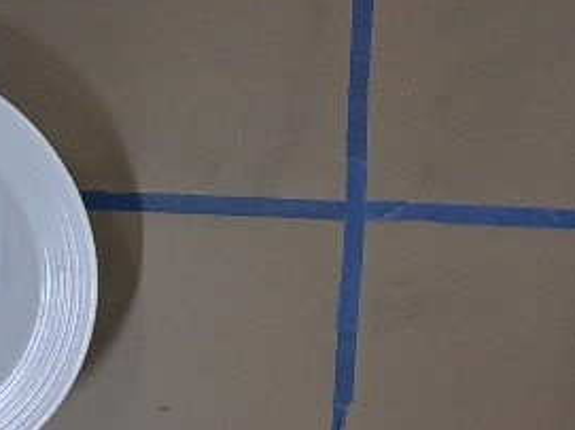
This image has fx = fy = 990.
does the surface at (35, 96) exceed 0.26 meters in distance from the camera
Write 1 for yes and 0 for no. 1
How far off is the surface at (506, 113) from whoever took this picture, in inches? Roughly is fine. 19 inches
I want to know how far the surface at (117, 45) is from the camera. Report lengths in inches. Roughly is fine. 19 inches
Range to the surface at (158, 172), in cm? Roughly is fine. 50 centimeters
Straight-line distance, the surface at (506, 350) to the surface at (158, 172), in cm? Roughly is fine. 20 centimeters
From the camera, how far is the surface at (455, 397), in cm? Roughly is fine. 52 centimeters
